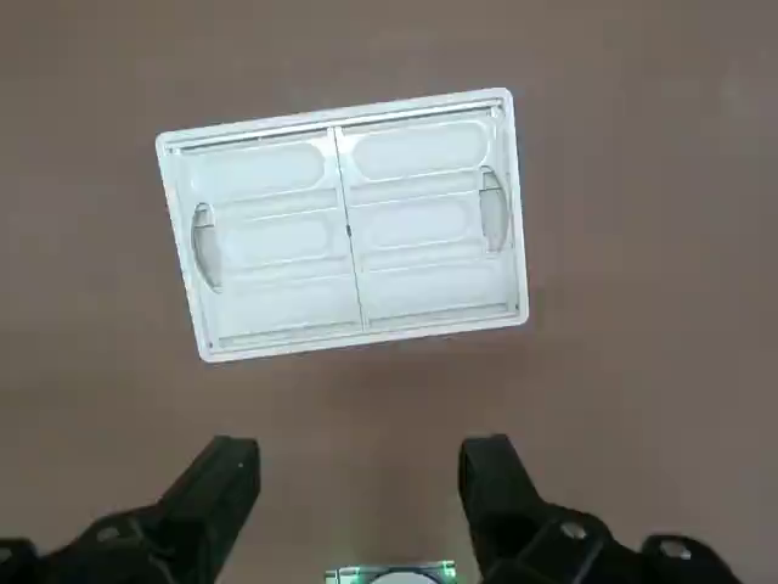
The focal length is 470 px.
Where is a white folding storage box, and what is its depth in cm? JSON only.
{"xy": [349, 225], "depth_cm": 57.3}
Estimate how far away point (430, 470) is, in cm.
66.7
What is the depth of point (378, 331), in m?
0.586
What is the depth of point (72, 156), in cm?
58.1
